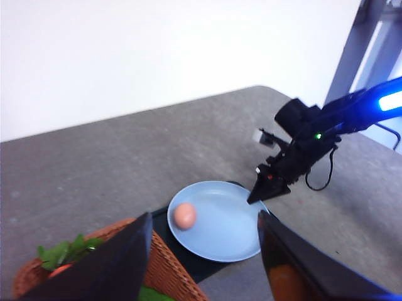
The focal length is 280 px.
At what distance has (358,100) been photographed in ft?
1.443

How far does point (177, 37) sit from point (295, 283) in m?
0.859

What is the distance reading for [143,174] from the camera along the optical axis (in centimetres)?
66.4

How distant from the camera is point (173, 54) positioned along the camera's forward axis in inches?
34.24

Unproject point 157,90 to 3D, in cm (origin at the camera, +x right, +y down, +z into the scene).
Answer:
(-16.4, -18.9, 90.2)

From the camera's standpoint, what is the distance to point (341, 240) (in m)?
0.582

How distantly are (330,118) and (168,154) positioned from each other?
1.335 ft

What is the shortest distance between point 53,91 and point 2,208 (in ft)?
1.016

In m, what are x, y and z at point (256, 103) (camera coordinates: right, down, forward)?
(0.178, -0.174, 1.069)

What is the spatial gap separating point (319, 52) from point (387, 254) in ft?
3.510

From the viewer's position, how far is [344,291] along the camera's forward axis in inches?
2.71

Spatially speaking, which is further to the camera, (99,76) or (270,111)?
(270,111)

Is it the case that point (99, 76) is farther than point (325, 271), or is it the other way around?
point (99, 76)

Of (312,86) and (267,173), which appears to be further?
(312,86)

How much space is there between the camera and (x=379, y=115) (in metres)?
0.421

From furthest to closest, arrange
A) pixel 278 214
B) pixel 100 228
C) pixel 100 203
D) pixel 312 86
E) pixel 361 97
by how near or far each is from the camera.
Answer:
pixel 312 86 > pixel 278 214 > pixel 100 203 > pixel 100 228 > pixel 361 97

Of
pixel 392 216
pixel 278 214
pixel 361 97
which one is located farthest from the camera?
pixel 392 216

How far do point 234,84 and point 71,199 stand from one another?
751 mm

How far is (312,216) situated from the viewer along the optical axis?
0.627 metres

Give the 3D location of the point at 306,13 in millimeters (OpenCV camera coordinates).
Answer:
(396, -557, 1162)

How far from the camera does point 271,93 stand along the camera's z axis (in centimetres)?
116.8

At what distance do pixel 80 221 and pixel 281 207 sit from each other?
16.20 inches

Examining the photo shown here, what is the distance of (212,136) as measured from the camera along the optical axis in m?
0.836
